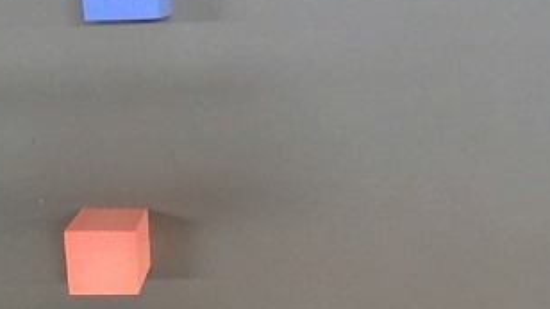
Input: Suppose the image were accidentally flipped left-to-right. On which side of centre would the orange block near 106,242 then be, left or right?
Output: right
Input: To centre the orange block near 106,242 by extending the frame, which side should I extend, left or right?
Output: left
